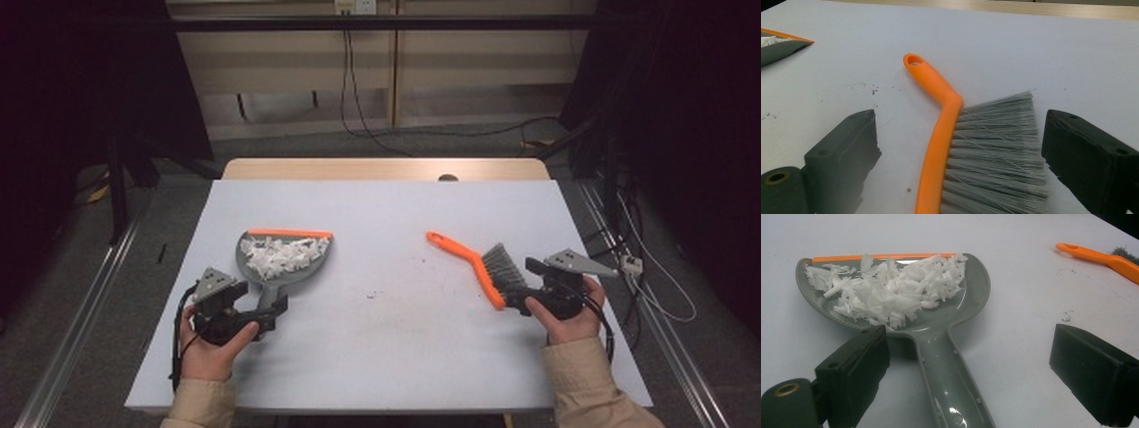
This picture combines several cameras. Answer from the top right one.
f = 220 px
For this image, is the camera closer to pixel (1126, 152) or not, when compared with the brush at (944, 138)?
Yes
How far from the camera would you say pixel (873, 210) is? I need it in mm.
About 148 mm
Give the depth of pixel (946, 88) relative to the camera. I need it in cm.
About 22 cm
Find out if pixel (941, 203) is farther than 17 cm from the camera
No
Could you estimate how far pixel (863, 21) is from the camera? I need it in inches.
About 15 in
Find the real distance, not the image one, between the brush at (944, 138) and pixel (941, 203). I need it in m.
About 0.05 m
